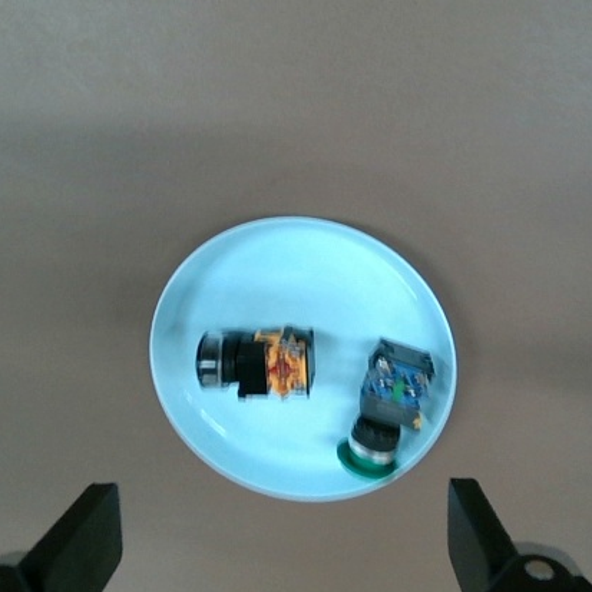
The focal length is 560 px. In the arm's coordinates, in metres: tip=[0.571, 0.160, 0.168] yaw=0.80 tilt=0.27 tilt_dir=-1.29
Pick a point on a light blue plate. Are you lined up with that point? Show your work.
Light blue plate: pixel (316, 274)
Where the gripper would land: (344, 295)
Gap right in the picture: about -0.017 m
Gap up in the picture: about 0.013 m
Picture right, in the arm's axes = (cos(yaw), sin(yaw)) = (cos(0.80), sin(0.80)) = (0.697, 0.717)
Picture up, in the arm's axes = (-sin(yaw), cos(yaw)) = (-0.717, 0.697)
Move = gap right * picture right + gap up * picture up = -0.017 * (0.697, 0.717) + 0.013 * (-0.717, 0.697) = (-0.021, -0.003) m
Target = tip + move = (0.571, 0.160) + (-0.021, -0.003) = (0.550, 0.157) m
Length of the move = sqrt((-0.021)^2 + (-0.003)^2) = 0.021 m
Lined up (within 0.02 m)? 0.021 >= 0.02, so no
